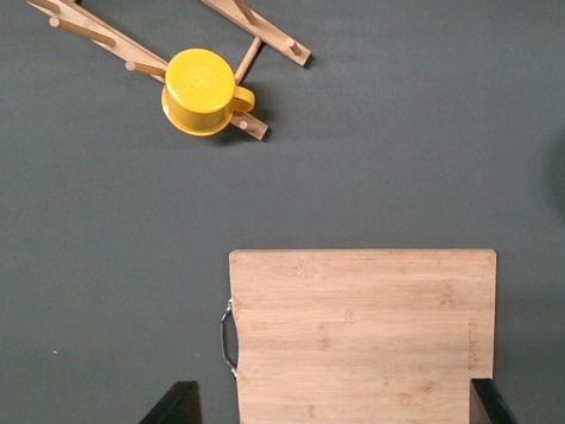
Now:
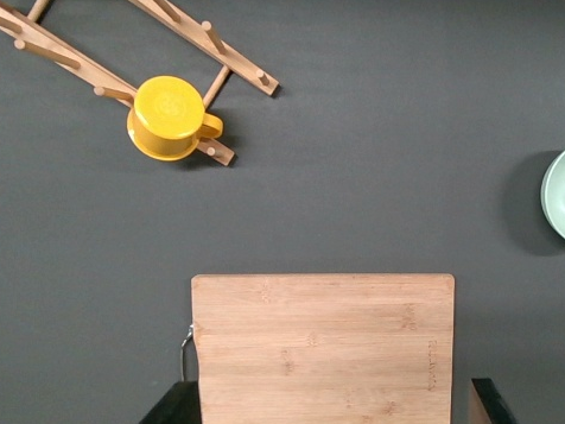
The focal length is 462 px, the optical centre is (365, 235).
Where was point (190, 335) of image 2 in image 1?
[229, 309]
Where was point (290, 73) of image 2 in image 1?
[322, 41]
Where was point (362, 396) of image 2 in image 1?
[400, 373]
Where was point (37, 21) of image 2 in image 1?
[76, 1]
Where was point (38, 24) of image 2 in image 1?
[77, 4]
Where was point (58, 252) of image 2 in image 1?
[104, 228]
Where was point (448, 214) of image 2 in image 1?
[489, 186]
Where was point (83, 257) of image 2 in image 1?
[127, 233]
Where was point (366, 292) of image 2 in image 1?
[403, 268]
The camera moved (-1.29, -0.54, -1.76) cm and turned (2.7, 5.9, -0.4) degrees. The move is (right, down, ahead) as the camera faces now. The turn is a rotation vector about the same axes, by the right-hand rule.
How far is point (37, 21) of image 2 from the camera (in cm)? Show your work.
Match in image 1: (76, 1)
Lens distortion: small
Without the rotation = (76, 1) rotated by (-2.7, -5.9, 0.4) degrees = (15, 10)
Parallax in x = 15 − 37 = -22 px
Pixels from centre = 15 − 365 = -350 px
Depth = (focal length × move right − pixels from centre × move ahead) ÷ parallax = (462 × (-1.29) − (-350) × (-1.76)) ÷ (-22) = (-595.98 − 616) ÷ (-22) = -1211.98 ÷ (-22) = 55.1 cm
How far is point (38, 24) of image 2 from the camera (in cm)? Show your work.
Match in image 1: (77, 4)
Lens distortion: small
Without the rotation = (77, 4) rotated by (-2.7, -5.9, 0.4) degrees = (16, 13)
Parallax in x = 16 − 38 = -22 px
Pixels from centre = 16 − 365 = -349 px
Depth = (focal length × move right − pixels from centre × move ahead) ÷ parallax = (462 × (-1.29) − (-349) × (-1.76)) ÷ (-22) = (-595.98 − 614.24) ÷ (-22) = -1210.22 ÷ (-22) = 55.0 cm
